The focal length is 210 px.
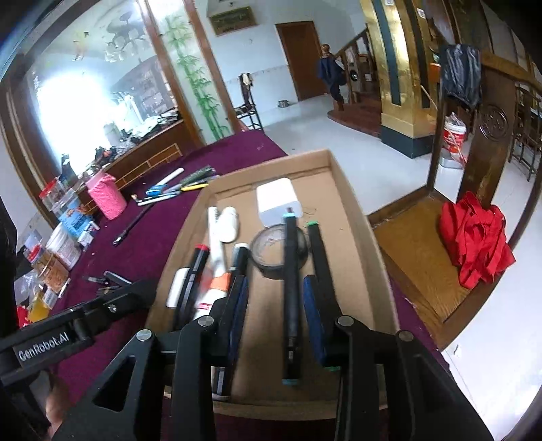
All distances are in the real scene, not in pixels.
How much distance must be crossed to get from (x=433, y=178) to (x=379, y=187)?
899 millimetres

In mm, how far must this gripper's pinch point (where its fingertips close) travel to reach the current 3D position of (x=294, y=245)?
59

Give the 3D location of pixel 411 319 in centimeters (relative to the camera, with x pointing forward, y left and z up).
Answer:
(13.3, -11.5, -7.4)

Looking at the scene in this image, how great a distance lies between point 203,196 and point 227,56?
176.27 inches

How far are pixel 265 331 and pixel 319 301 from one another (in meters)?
0.089

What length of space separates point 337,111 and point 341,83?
46.8 cm

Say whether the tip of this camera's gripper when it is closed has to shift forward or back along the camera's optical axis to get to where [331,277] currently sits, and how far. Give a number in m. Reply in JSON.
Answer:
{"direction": "forward", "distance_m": 0.033}

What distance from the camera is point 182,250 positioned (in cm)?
24.0

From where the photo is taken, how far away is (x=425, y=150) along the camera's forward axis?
1.500 meters

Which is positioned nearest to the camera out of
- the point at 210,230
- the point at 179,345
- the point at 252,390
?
the point at 179,345

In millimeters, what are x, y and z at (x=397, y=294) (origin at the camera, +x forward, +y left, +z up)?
(152, -109, -57)

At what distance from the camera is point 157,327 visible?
16.7cm

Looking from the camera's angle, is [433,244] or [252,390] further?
[433,244]

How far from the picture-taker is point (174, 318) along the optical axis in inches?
6.36

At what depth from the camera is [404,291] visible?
385 millimetres

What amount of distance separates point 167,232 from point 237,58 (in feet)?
14.853

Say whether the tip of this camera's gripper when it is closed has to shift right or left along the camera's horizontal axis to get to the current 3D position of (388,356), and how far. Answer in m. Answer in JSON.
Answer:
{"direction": "right", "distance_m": 0.044}

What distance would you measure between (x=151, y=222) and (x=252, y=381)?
366 millimetres

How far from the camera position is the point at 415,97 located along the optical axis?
1.165 meters

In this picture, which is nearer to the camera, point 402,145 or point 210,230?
point 210,230

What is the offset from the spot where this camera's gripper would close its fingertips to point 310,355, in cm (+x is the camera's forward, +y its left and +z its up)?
(0.6, -2.8, -5.8)

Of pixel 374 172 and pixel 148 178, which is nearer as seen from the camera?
pixel 148 178

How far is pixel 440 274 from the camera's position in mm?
375

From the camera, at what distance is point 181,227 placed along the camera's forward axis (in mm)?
332

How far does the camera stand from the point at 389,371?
57mm

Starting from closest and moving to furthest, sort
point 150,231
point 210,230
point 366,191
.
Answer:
point 210,230
point 150,231
point 366,191

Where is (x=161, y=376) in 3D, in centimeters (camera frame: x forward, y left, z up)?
(5.6, 4.2, -5.6)
